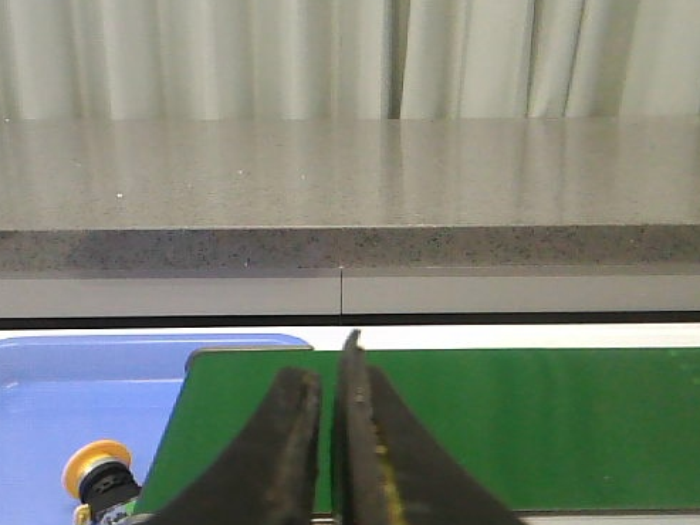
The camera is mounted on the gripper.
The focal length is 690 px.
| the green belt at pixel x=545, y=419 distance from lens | 37.4 cm |
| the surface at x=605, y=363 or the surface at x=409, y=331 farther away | The surface at x=409, y=331 |
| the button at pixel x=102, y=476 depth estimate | 38.4 cm |
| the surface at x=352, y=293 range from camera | 63.7 cm |
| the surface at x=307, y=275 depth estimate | 62.8 cm |
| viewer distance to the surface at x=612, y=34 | 115.9 cm |
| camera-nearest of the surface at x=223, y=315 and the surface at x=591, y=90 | The surface at x=223, y=315 |
